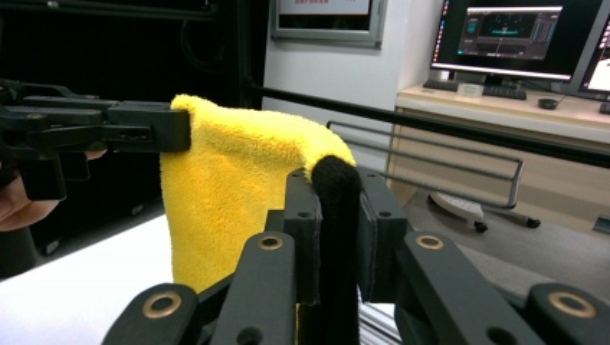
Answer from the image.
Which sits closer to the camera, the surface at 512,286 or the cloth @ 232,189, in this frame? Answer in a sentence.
Comparing the surface at 512,286 with the cloth @ 232,189, the nearer to the camera is the cloth @ 232,189.

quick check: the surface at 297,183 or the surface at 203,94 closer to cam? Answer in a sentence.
Looking at the surface at 297,183 and the surface at 203,94, what sits nearer the lens is the surface at 297,183.

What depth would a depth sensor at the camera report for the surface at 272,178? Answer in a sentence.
The distance from the camera to the surface at 272,178 is 0.152m.

